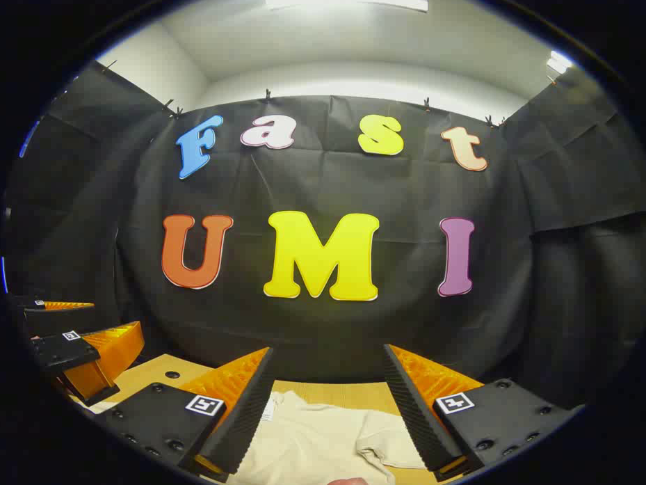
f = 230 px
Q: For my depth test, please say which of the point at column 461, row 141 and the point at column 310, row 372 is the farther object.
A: the point at column 461, row 141
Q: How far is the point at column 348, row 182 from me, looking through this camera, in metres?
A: 0.779 meters
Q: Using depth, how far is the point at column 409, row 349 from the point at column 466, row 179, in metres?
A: 0.800 meters
